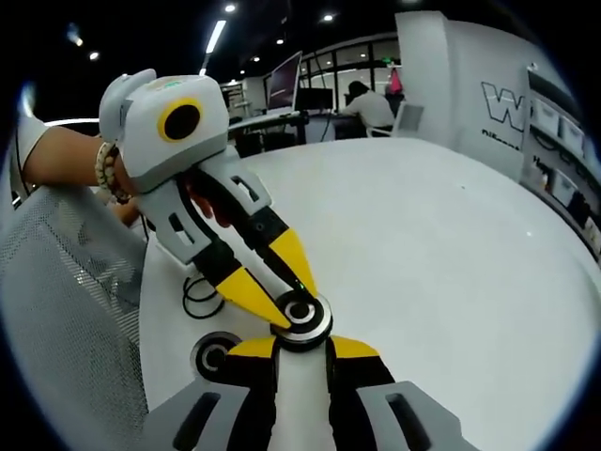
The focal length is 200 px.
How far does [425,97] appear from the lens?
1.344 m

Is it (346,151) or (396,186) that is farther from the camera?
(346,151)

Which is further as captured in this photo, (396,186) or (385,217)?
(396,186)

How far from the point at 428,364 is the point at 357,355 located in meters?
0.075

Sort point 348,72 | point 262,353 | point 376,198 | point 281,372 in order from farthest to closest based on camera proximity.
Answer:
point 348,72 → point 376,198 → point 281,372 → point 262,353

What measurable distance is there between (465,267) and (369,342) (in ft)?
0.475

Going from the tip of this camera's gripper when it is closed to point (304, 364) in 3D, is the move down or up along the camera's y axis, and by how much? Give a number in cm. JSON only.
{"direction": "down", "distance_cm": 2.2}

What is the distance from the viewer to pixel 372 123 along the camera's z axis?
5.385ft

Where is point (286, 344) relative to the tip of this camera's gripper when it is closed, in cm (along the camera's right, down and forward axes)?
(-1.5, 0.8, -0.9)

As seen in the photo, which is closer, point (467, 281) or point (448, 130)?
point (467, 281)

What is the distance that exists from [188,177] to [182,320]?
0.391 feet

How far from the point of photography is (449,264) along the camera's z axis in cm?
17.1

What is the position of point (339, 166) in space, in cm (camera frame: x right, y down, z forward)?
(8.0, -15.7, 41.2)

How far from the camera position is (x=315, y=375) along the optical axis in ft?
0.349

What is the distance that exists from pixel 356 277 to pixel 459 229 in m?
0.185

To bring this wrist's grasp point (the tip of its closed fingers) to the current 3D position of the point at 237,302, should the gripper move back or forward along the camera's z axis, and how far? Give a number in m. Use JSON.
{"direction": "back", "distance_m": 0.023}

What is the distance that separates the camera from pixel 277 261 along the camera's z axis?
0.418 ft

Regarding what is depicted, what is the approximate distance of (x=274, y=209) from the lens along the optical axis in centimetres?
27.6

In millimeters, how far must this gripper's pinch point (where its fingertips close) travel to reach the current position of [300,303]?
19

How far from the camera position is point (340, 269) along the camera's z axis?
0.180 metres

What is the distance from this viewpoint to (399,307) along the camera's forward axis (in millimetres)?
141

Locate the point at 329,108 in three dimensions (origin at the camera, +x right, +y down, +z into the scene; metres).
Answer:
(0.353, -1.760, 2.269)

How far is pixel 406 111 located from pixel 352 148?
55.39 inches

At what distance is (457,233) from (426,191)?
0.132 m

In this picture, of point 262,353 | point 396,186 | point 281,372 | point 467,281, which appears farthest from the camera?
point 396,186

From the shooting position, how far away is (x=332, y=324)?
12.6cm

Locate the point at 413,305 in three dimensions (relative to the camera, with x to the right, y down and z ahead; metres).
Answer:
(0.092, 0.056, 0.141)
